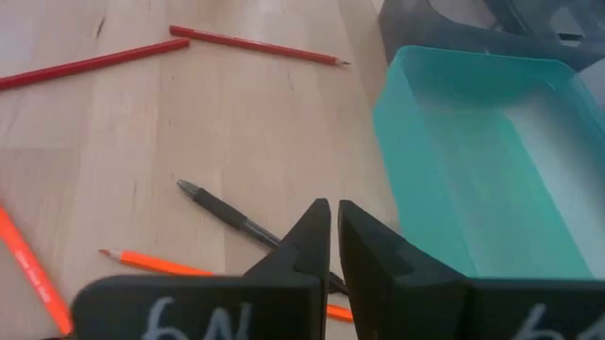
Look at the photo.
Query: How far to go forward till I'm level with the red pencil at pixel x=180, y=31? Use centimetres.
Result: Approx. 21 centimetres
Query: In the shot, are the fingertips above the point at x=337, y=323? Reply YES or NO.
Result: YES
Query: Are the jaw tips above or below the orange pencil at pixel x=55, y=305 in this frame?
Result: Above
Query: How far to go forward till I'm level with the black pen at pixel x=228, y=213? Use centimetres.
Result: Approx. 9 centimetres
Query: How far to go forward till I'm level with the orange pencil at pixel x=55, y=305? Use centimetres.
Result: Approx. 4 centimetres
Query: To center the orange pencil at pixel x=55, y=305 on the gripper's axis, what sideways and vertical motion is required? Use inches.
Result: Left: 6 inches / down: 3 inches
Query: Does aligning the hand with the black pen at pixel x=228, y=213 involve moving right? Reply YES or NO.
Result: NO
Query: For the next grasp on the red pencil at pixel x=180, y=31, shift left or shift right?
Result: Left
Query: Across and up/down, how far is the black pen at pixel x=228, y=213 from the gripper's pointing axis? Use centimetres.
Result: Left: 6 centimetres / down: 5 centimetres
